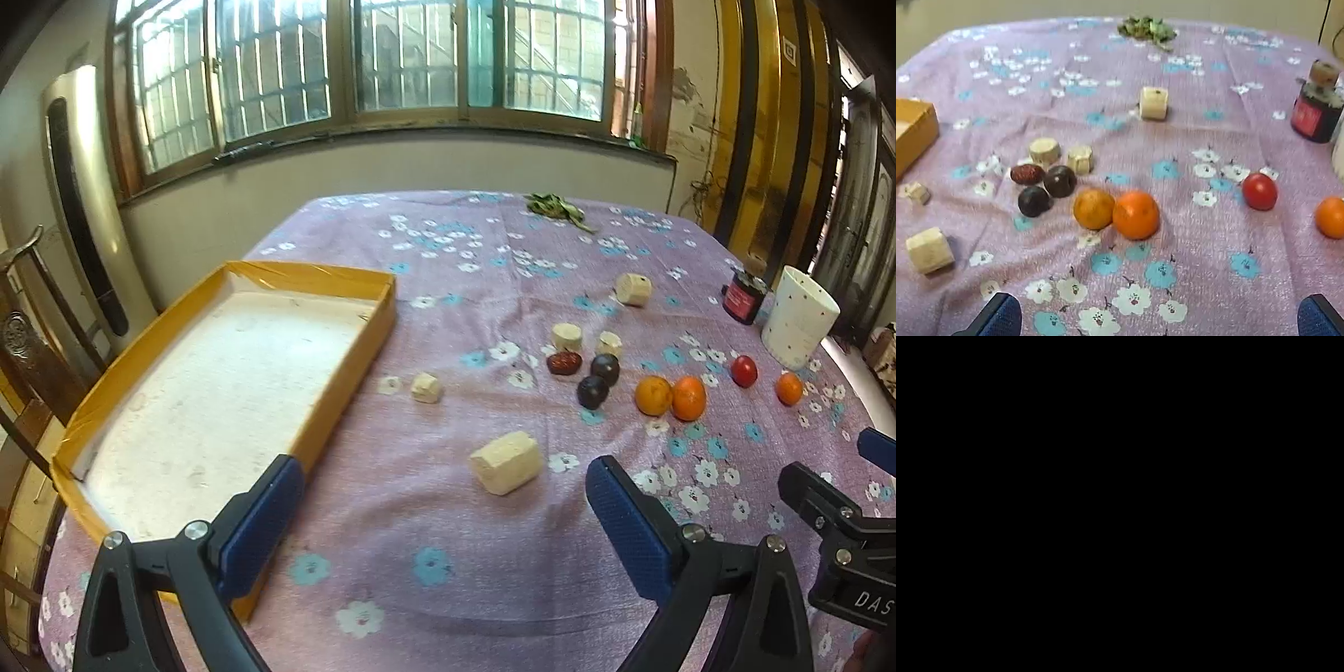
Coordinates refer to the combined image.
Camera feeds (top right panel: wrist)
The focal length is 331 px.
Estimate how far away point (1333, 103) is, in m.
0.33
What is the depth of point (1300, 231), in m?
0.26
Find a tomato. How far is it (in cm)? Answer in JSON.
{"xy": [1260, 191], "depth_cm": 26.3}
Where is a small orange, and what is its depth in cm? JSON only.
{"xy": [1335, 217], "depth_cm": 24.3}
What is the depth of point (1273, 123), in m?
0.38
